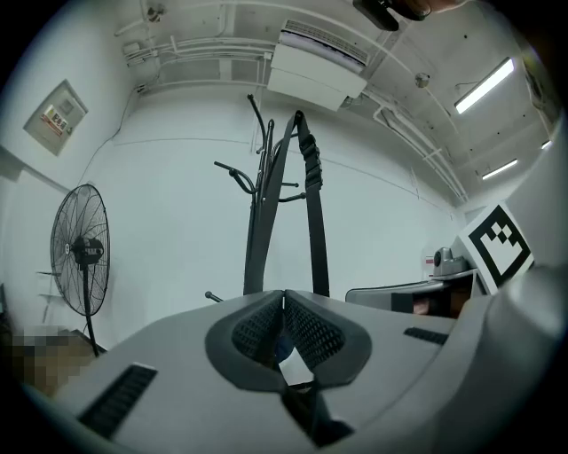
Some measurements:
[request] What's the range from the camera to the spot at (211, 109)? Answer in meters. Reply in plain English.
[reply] In camera coordinates, the spot at (211, 109) has a depth of 1.116 meters.
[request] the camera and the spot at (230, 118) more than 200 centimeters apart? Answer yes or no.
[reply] No.
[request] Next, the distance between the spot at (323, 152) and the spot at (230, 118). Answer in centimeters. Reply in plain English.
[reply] The distance separating the spot at (323, 152) and the spot at (230, 118) is roughly 107.0 centimeters.
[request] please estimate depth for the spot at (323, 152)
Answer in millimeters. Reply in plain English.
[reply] The camera sees the spot at (323, 152) at a depth of 1333 millimeters.
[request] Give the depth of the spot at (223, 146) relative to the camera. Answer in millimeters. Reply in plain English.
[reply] Seen from the camera, the spot at (223, 146) lies at a depth of 1052 millimeters.
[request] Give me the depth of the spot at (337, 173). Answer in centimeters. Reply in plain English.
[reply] The camera is separated from the spot at (337, 173) by 130.8 centimeters.
